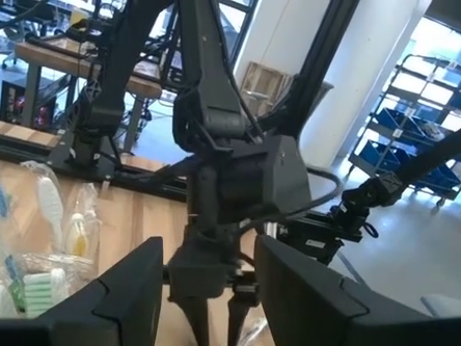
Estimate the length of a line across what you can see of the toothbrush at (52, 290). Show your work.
Physical size ≈ 1.7 cm
Opposite edges: (25, 297), (68, 287)
Apparent size = √((68 - 25)² + (297 - 287)²) = 44 px
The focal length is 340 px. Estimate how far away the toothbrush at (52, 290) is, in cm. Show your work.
Distance from the camera = focal length · physical size / apparent size = 340 · 1.7 / 44 = 13.1 cm
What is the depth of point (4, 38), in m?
4.02
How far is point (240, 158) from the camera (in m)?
0.33
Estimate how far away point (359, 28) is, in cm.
373.7
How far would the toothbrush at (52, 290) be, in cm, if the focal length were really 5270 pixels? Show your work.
Distance from the camera = focal length · physical size / apparent size = 5270 · 1.7 / 44 = 203.6 cm
